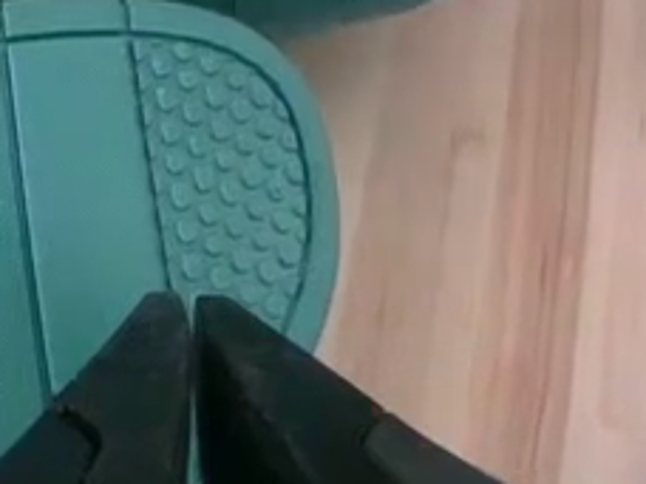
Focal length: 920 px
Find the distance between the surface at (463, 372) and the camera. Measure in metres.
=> The surface at (463, 372) sits about 0.272 metres away.
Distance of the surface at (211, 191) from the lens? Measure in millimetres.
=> Somewhere near 156 millimetres.
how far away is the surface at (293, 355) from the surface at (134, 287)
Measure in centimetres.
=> Just about 6.5 centimetres.
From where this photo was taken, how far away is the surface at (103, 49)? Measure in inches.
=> 6.0 inches.
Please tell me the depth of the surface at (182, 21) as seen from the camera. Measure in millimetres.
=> 159 millimetres, roughly.
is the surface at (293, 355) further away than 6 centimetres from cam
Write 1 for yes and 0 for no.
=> 1
